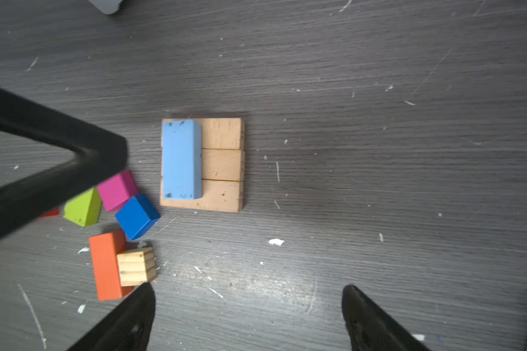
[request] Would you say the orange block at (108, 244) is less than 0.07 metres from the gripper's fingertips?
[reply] no
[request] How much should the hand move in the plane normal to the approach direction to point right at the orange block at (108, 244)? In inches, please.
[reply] 5.3 inches left and 2.2 inches down
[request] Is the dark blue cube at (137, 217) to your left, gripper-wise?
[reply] yes
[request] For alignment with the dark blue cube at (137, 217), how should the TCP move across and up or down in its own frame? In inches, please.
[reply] 4.1 inches left and 1.2 inches down
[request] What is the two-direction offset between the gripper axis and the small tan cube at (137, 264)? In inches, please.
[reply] 4.2 inches left and 2.7 inches down
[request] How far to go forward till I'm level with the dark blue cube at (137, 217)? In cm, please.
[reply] 9.4 centimetres
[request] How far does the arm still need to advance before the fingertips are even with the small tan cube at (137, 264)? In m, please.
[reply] 0.077 metres
